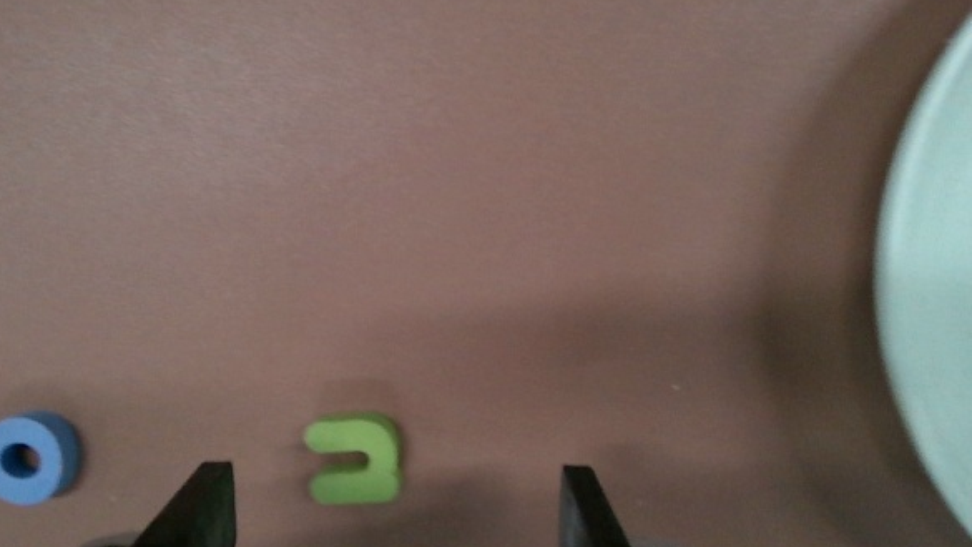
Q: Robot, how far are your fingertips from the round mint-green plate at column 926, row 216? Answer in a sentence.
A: The round mint-green plate is 147 millimeters away.
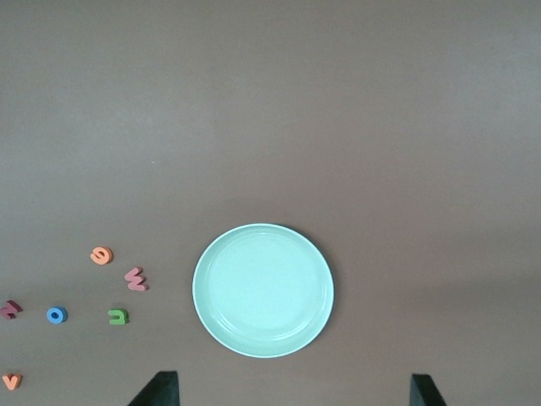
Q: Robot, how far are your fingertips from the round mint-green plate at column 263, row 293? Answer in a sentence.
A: The round mint-green plate is 420 millimeters away.
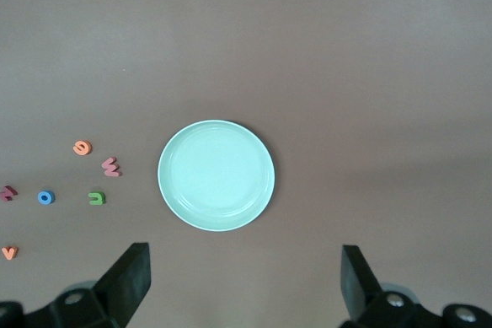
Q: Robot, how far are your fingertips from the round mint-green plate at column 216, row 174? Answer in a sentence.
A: The round mint-green plate is 420 millimeters away.
